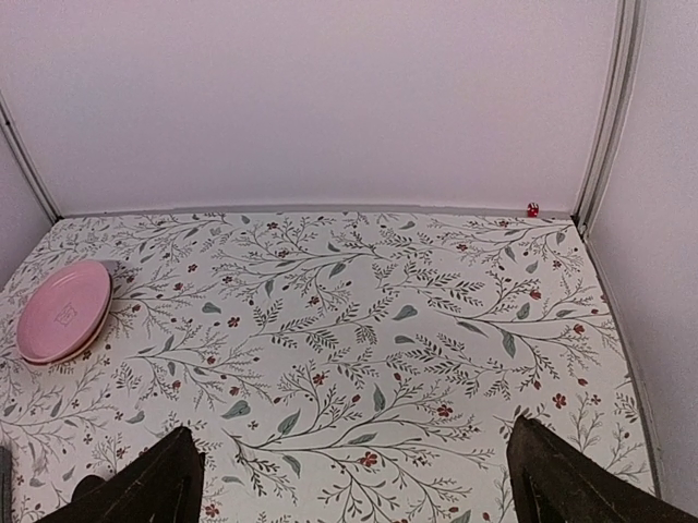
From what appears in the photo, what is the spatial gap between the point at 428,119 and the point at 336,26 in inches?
7.36

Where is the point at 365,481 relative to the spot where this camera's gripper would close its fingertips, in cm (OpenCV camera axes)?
(1.3, 15.4, 21.0)

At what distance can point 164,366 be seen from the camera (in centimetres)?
41.2

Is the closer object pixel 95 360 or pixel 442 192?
pixel 95 360

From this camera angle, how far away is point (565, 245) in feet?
1.641

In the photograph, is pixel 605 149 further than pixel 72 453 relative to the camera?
Yes

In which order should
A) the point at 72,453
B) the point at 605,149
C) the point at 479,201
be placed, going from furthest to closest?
1. the point at 479,201
2. the point at 605,149
3. the point at 72,453

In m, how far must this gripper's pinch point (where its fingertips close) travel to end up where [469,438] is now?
0.284

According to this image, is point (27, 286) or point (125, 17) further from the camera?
point (27, 286)

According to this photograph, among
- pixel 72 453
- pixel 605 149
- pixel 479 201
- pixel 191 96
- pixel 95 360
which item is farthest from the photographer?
pixel 479 201

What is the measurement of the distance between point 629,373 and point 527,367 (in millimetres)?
138

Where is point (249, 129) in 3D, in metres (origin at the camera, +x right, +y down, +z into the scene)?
(-0.162, -0.208, 0.554)

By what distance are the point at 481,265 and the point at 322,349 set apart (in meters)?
0.243

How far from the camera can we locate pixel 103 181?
660mm

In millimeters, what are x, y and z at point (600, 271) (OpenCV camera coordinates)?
(372, 19, 469)

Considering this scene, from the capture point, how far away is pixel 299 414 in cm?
36.0

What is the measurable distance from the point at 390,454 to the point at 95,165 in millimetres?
757

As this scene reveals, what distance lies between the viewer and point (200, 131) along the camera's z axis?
0.565 meters

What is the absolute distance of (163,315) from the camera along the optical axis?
0.473 metres

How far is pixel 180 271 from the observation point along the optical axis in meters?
0.537

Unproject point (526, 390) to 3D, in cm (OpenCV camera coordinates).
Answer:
(18.7, 14.0, 35.0)

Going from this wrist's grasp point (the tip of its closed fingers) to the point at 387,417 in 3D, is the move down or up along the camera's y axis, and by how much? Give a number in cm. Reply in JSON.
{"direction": "down", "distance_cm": 10.7}

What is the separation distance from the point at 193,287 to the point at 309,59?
1.201 feet

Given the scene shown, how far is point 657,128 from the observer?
1.110 feet

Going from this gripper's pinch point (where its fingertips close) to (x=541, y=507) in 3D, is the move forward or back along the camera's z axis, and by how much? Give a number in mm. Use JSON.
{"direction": "back", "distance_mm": 19}

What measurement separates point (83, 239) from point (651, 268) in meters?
0.982

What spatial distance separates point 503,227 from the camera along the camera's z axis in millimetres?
543
